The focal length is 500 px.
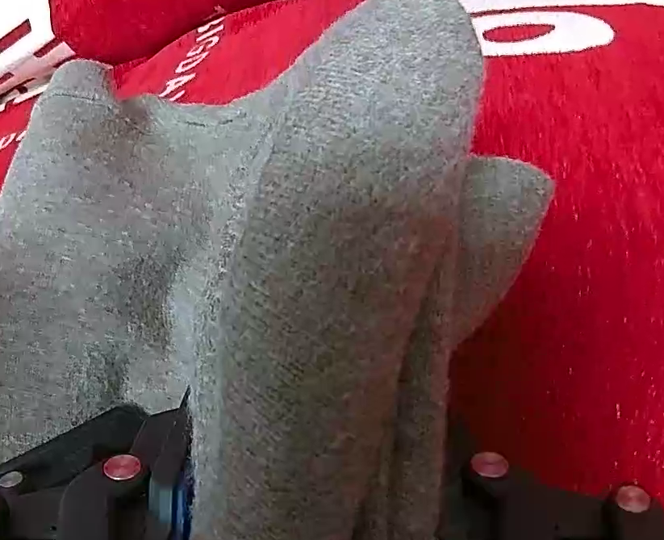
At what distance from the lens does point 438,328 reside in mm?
90

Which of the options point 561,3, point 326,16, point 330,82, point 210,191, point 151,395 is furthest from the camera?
point 326,16

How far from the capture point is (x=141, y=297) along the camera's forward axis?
147 millimetres

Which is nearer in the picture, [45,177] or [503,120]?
[45,177]

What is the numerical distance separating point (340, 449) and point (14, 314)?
5.01 inches

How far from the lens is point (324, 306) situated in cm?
8.0

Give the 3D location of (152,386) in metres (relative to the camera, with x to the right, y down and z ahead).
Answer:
(-0.051, 0.034, 0.133)

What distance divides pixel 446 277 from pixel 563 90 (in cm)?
18.1

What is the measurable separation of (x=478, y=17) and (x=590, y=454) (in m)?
0.274

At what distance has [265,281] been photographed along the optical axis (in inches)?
3.16

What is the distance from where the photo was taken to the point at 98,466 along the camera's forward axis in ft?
0.251

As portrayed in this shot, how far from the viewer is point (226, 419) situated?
76mm

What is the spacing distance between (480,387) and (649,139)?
0.448 feet

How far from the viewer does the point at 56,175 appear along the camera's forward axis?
0.544 feet

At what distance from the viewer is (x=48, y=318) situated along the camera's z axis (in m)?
0.144

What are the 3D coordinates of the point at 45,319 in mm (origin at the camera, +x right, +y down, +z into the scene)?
(-94, 17, 144)

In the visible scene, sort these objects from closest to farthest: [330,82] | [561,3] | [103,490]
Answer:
[103,490], [330,82], [561,3]

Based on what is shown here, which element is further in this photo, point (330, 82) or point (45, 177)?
point (45, 177)

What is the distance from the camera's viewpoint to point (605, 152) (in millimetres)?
187

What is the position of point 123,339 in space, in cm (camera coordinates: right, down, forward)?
(-6.3, 2.2, 14.2)

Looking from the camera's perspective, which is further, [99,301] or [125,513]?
[99,301]

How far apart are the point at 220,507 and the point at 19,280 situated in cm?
12.3

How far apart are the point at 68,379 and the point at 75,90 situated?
12.3 centimetres
